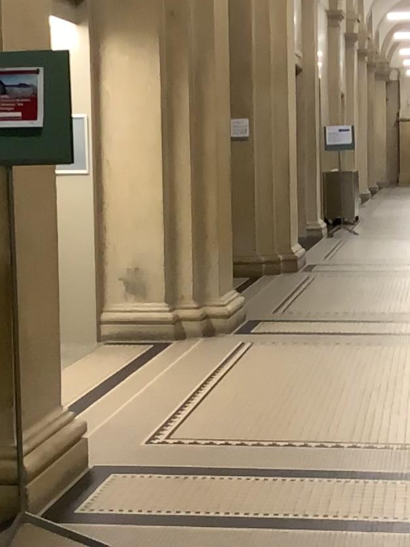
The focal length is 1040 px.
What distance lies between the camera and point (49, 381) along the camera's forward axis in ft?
14.1

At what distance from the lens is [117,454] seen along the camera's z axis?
193 inches

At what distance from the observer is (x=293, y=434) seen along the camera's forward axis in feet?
16.4

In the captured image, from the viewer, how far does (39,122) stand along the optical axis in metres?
3.72

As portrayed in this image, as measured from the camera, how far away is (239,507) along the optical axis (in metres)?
4.22

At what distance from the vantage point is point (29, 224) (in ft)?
14.1
